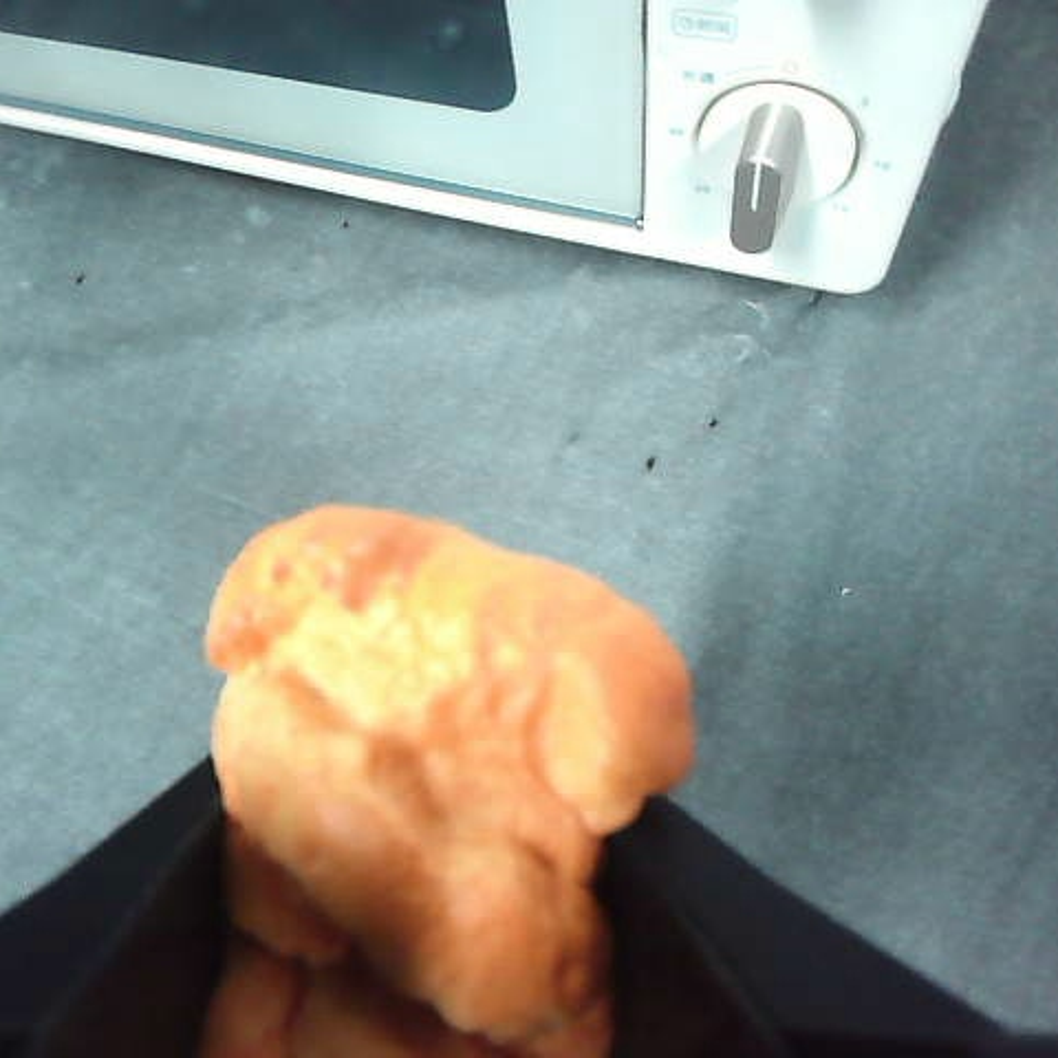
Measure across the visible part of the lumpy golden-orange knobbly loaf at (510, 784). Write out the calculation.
Physical size ~ 4.3 cm
Opposite edges: (222, 781), (671, 786)
Size in the image = sqrt((671 - 222)**2 + (786 - 781)**2) = 449 px
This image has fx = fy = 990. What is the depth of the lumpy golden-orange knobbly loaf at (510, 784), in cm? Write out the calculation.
Distance from the camera = focal length * physical size / size in the image = 990 * 4.3 / 449 = 9.5 cm
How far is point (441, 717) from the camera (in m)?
0.09
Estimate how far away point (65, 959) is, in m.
0.07
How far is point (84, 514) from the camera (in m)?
0.32
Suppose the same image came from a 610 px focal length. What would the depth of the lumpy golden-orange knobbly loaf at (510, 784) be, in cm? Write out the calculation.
Distance from the camera = focal length * physical size / size in the image = 610 * 4.3 / 449 = 5.8 cm
